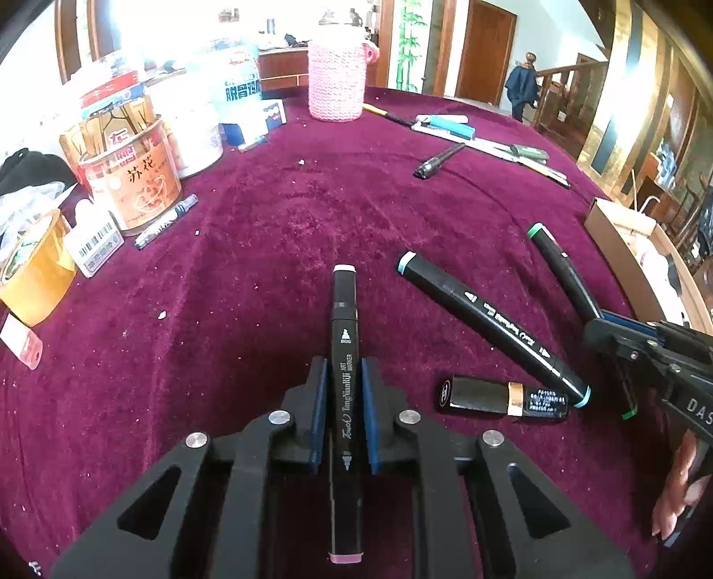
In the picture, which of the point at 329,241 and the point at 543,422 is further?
the point at 329,241

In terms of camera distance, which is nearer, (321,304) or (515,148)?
(321,304)

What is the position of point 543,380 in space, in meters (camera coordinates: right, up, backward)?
(0.112, -0.048, -0.117)

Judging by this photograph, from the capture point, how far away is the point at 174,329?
5.33 inches

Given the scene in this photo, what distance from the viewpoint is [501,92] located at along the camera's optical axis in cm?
323.2

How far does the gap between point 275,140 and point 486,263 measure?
0.26 metres

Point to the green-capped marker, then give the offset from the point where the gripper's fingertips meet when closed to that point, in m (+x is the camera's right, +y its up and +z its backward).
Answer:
(561, 267), offset (0.135, 0.051, 0.001)

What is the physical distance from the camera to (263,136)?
0.28 m

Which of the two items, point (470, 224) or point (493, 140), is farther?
point (493, 140)

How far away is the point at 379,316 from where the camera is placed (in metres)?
0.15

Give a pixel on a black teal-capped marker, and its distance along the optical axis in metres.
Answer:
[485,316], 0.132 metres

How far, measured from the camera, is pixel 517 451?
0.06 metres

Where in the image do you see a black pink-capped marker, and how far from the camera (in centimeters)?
[344,320], 12.8 centimeters

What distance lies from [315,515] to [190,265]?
0.16 meters

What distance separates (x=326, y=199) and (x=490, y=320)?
149 millimetres

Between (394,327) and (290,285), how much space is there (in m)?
0.06

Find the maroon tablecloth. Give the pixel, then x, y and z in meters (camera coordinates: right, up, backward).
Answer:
[276,231], at (-0.046, 0.043, -0.185)

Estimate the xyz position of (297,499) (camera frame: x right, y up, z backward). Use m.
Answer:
(-0.019, -0.087, -0.091)

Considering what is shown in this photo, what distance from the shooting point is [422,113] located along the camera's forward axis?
377 mm

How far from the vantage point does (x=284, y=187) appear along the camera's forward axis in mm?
218

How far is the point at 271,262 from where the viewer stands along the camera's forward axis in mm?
168

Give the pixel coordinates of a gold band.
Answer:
[515,399]
